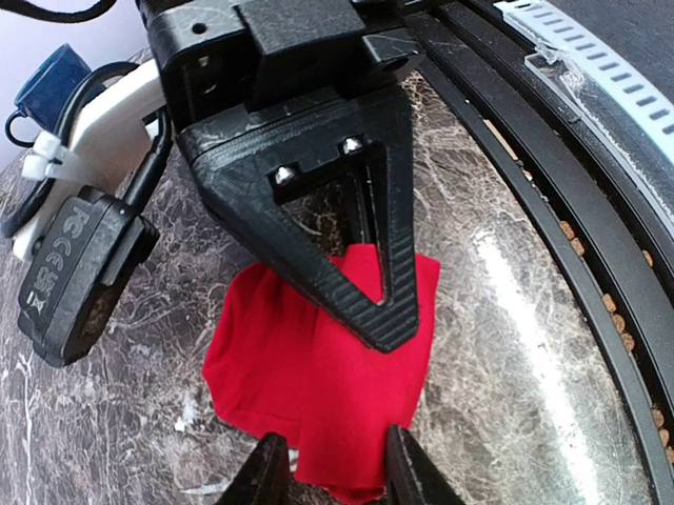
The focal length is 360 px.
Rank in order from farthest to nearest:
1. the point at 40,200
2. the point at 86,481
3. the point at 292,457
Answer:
the point at 86,481 → the point at 292,457 → the point at 40,200

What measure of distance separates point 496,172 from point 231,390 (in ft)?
0.487

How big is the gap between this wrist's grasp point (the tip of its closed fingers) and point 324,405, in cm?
1.4

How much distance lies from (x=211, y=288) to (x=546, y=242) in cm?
15.3

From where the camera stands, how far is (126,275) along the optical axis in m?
0.097

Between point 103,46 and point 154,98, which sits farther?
point 103,46

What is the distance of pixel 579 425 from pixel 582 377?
0.70 inches

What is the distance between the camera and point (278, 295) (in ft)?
0.491

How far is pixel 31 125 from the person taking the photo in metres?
0.454

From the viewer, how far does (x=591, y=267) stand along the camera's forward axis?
0.121 meters

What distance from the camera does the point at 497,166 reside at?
0.492 feet

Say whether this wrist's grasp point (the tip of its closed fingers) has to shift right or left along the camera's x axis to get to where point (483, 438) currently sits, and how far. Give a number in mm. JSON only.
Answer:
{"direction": "right", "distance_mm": 52}

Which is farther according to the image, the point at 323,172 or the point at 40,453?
the point at 40,453

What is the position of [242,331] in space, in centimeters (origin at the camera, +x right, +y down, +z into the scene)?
(-3.6, 3.3, 14.6)

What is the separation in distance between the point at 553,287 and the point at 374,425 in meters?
0.085

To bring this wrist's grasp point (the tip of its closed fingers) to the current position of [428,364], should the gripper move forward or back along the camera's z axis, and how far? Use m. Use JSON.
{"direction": "forward", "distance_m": 0.026}

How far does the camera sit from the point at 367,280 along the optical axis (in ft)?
0.369

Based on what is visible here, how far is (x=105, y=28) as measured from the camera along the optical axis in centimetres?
38.1

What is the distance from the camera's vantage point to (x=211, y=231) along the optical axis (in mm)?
186

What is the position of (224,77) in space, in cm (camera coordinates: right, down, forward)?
(-2.5, -4.3, 7.9)

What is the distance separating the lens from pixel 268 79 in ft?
0.246

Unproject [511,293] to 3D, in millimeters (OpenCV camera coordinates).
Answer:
(70, 15, 125)

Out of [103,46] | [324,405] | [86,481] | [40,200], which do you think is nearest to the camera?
[40,200]

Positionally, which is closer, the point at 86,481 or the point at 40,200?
the point at 40,200

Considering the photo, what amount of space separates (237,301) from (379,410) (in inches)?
3.15

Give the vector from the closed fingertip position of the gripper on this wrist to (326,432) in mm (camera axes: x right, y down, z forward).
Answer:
(-3, 1, 8)

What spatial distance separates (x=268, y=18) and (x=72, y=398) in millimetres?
226
